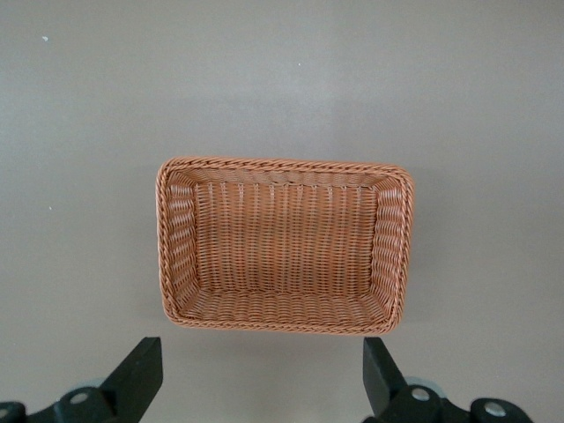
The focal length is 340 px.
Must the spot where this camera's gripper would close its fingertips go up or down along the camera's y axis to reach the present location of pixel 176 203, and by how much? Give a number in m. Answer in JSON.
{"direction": "up", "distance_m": 0.080}

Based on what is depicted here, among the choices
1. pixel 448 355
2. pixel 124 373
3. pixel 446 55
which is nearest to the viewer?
pixel 124 373

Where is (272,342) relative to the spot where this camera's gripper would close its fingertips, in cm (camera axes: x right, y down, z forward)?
(-1.0, 14.8, 39.9)

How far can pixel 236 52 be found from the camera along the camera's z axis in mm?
483

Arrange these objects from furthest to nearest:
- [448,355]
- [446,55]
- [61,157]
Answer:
[448,355]
[61,157]
[446,55]

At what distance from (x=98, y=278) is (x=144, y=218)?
129 millimetres

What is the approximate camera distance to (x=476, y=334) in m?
0.555

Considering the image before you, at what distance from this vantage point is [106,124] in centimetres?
50.4

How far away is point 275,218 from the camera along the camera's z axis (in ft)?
1.704

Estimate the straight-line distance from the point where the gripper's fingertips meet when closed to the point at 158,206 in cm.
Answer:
34.2

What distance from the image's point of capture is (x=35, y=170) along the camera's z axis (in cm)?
51.8

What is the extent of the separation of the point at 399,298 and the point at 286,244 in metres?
0.181

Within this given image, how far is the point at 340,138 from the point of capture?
0.502 meters

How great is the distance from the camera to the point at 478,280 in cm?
53.8

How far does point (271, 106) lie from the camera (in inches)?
19.49

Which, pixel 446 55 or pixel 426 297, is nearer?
pixel 446 55

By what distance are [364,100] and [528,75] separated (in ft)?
0.766

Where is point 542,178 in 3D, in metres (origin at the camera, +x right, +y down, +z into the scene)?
(0.386, -0.055, 0.507)

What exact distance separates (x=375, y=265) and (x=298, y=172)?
7.53 inches

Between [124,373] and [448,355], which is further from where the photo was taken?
[448,355]

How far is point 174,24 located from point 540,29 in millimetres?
510

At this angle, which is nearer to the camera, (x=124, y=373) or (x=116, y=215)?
(x=124, y=373)

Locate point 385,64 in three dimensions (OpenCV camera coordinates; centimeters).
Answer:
(14.3, -21.4, 48.2)

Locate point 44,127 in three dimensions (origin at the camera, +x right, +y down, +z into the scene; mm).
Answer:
(-359, -132, 506)

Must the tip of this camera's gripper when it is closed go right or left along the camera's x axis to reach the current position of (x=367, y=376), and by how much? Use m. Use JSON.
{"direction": "right", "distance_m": 0.045}

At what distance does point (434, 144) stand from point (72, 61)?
21.28 inches

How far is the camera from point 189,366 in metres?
0.574
